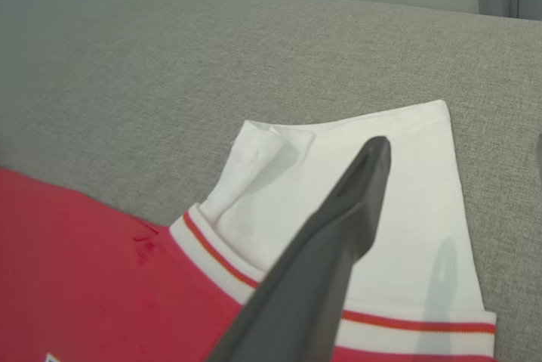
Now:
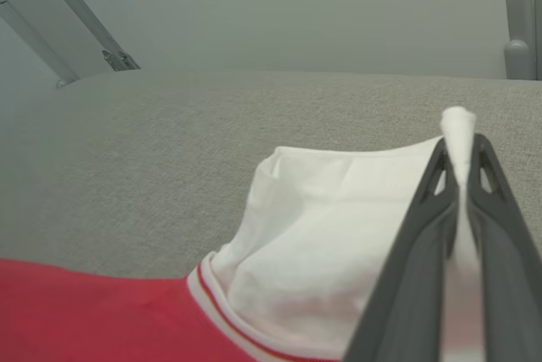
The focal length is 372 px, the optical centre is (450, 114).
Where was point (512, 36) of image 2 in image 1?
out of view
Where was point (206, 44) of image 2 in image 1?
out of view
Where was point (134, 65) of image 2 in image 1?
out of view
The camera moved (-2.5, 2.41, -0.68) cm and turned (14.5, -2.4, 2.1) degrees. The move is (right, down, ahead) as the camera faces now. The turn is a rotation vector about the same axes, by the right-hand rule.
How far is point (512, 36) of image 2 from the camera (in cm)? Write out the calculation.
In image 1: out of view, so can't triangulate
Estimated depth ≈ 47.4 cm
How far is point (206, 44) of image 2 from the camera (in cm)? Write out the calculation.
In image 1: out of view, so can't triangulate
Estimated depth ≈ 64.5 cm
